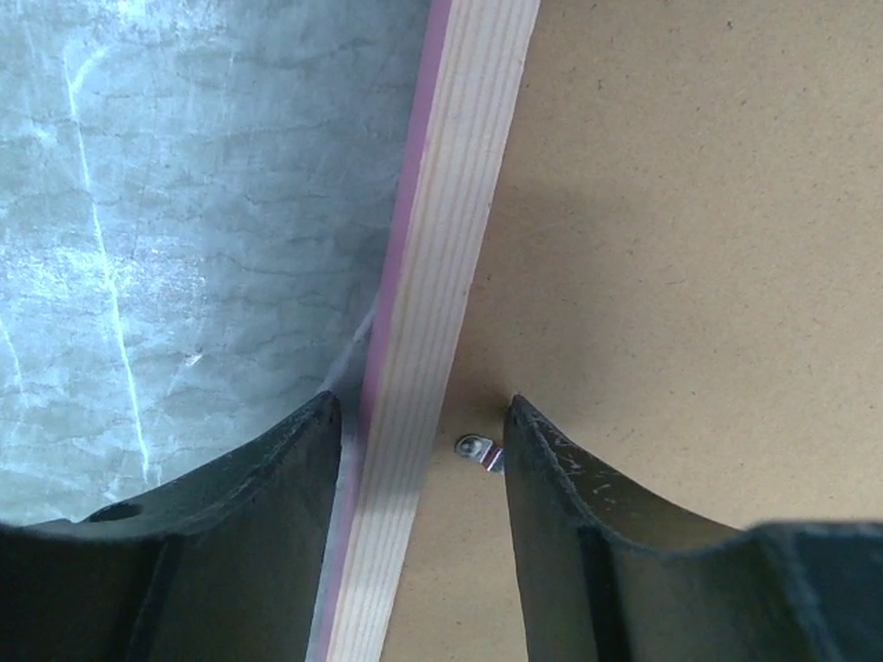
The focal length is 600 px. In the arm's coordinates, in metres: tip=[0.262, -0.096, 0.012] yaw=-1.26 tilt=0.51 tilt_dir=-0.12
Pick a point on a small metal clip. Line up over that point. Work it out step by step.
Small metal clip: pixel (478, 448)
Spot straight below the gripper: (421, 404)
Gap right in the image: about 0.016 m
Gap up in the image: about -0.017 m
Image right, in the arm's axes = (cos(yaw), sin(yaw)) = (cos(-1.26), sin(-1.26)) = (0.306, -0.952)
Image up, in the arm's axes = (-sin(yaw), cos(yaw)) = (0.952, 0.306)
Move = gap right * image right + gap up * image up = 0.016 * (0.306, -0.952) + (-0.017) * (0.952, 0.306) = (-0.011, -0.020) m
New position = tip + move = (0.262, -0.096) + (-0.011, -0.020) = (0.251, -0.116) m
Length of the move = sqrt((-0.011)^2 + (-0.020)^2) = 0.023 m
Lined up already (within 0.02 m)? 0.023 >= 0.02, so no
